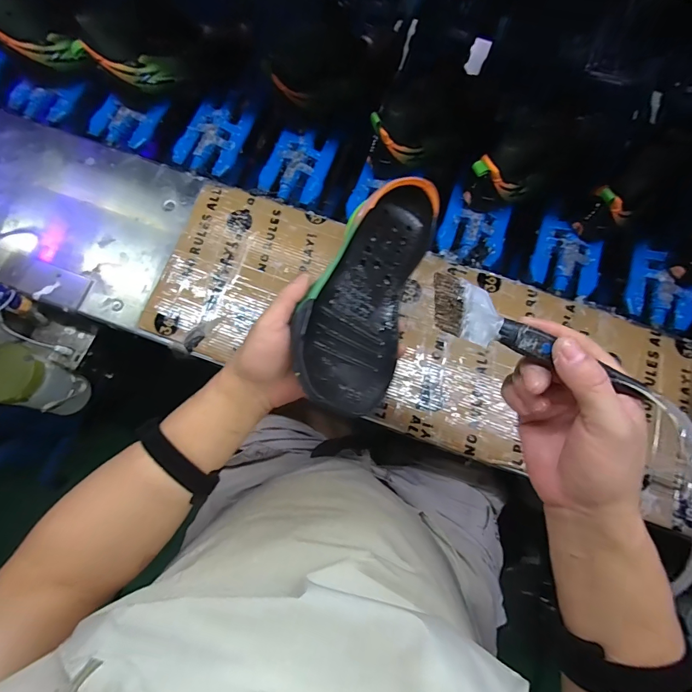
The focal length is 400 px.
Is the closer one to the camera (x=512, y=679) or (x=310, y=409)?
(x=512, y=679)

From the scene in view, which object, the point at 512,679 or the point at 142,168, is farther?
the point at 142,168

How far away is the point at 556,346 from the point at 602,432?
0.056 meters

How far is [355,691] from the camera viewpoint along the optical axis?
20.7cm

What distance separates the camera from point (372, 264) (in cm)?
39.0

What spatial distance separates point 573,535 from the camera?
0.267 metres

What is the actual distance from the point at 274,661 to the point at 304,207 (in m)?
0.536

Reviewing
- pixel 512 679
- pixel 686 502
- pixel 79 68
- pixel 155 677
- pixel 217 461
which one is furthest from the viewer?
pixel 79 68

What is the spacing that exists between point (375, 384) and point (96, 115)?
0.641 metres

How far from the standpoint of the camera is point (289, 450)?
1.788 feet

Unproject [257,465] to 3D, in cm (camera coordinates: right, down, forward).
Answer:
(-11.9, 16.1, 53.3)

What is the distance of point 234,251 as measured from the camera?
530 millimetres

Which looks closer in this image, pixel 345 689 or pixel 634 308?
pixel 345 689

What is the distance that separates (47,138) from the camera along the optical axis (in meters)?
0.573

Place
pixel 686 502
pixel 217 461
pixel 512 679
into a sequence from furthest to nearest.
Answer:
pixel 686 502 → pixel 217 461 → pixel 512 679

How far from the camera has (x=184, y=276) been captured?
0.519 m

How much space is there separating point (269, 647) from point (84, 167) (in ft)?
2.094

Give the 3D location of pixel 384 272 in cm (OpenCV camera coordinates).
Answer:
(3.8, -7.2, 39.2)

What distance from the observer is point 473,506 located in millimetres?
552

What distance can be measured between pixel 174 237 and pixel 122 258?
7.4cm

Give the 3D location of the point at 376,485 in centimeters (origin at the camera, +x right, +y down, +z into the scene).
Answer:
(3.4, 15.7, 44.3)

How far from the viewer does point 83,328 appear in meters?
0.564

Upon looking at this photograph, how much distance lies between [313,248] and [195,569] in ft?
1.269
